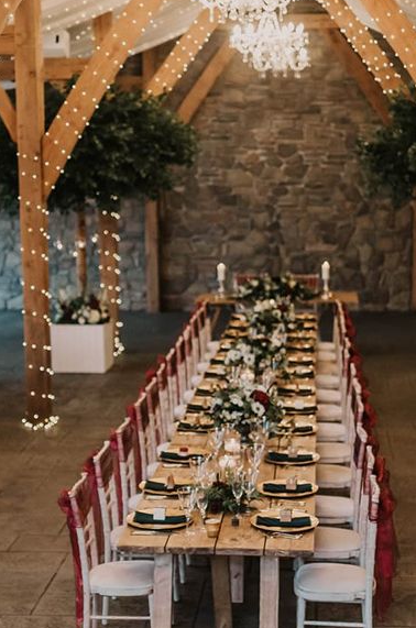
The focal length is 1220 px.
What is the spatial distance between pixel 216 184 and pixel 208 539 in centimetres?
1328

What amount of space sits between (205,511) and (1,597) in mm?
1536

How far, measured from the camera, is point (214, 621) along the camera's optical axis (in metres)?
6.52

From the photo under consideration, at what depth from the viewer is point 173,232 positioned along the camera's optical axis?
741 inches

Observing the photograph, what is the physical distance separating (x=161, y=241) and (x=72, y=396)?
6.66m

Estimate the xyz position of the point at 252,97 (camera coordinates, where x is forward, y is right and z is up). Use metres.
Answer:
(18.35, 0.67, 3.24)

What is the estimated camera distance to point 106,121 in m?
12.8

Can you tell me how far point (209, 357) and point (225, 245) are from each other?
6.77 metres

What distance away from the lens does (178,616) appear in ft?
21.7

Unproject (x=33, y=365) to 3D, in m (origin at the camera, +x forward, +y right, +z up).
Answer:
(11.10, -1.59, -0.47)

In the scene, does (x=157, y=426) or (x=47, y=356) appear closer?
(x=157, y=426)

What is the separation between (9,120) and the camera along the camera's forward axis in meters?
11.1

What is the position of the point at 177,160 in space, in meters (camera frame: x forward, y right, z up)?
(13.98, -0.35, 1.76)

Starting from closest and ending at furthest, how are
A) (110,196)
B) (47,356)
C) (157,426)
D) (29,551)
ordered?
(29,551) < (157,426) < (47,356) < (110,196)

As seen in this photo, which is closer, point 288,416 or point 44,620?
point 44,620

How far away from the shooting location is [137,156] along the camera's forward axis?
13110mm

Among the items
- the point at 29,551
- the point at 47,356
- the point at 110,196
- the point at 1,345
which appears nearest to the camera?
the point at 29,551

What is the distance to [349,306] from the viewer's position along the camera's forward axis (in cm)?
1876

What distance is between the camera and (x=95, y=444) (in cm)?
1048

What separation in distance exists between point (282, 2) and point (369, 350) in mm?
5839

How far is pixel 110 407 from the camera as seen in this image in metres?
12.0

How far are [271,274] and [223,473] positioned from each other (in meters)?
12.2
